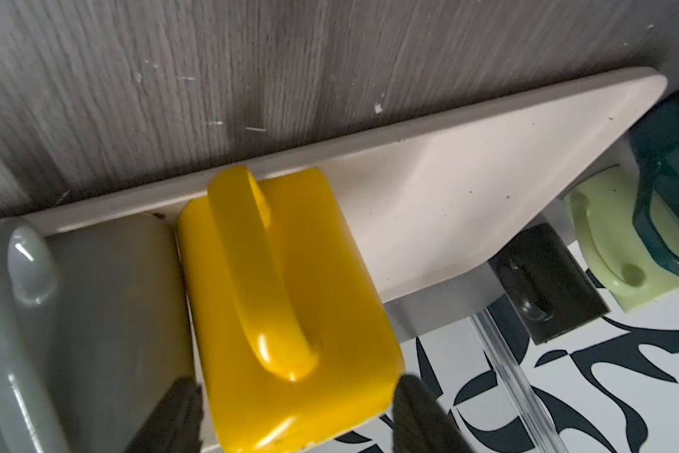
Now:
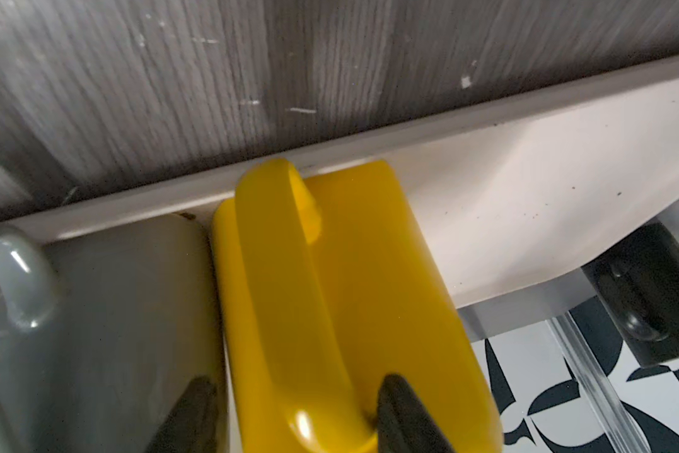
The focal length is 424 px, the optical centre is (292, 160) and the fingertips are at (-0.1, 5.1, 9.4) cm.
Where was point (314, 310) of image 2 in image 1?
[266, 269]
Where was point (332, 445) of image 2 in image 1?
[283, 362]
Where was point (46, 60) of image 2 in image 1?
[65, 91]
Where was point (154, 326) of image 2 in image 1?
[135, 303]
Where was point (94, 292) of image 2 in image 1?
[83, 278]
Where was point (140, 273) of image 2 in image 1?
[123, 261]
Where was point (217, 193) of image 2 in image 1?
[188, 194]
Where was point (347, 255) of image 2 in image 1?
[290, 242]
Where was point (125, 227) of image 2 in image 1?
[111, 223]
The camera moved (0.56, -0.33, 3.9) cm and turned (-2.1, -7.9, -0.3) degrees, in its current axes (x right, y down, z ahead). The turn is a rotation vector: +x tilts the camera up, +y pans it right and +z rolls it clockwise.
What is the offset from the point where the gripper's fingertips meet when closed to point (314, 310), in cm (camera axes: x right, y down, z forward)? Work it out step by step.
Same point in image 1: (266, 269)
Lens distortion: small
Without the rotation = (266, 269) rotated by (2.1, 7.9, 0.3) degrees = (324, 253)
Shift in y = 253 − 310 = -57 px
Pixels from centre = 253 − 160 = 93 px
Depth = (focal length × move down − pixels from centre × move ahead) / shift = (424 × (-0.33) − 93 × 3.9) / (-57) = (-139.92 − 362.7) / (-57) = -502.62 / (-57) = 8.8 cm
Right of the camera ≈ 0.5 cm
Down from the camera ≈ 2.9 cm
Offset = (right, down, depth) − fingertips = (0.5, 2.9, 8.8) − (-0.1, 5.1, 9.4) = (0.6, -2.2, -0.6) cm
Between the fingers? no
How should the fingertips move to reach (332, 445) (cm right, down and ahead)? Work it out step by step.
Same point in image 1: (283, 362)
Lens distortion: small
Without the rotation = (283, 362) rotated by (2.1, 7.9, 0.3) degrees = (340, 345)
Shift in y = 345 − 445 = -100 px
Pixels from centre = 345 − 160 = 185 px
Depth = (focal length × move down − pixels from centre × move ahead) / shift = (424 × (-0.33) − 185 × 3.9) / (-100) = (-139.92 − 721.5) / (-100) = -861.42 / (-100) = 8.6 cm
Right of the camera ≈ 0.8 cm
Down from the camera ≈ 5.4 cm
Offset = (right, down, depth) − fingertips = (0.8, 5.4, 8.6) − (-0.1, 5.1, 9.4) = (0.9, 0.3, -0.8) cm
Between the fingers? yes
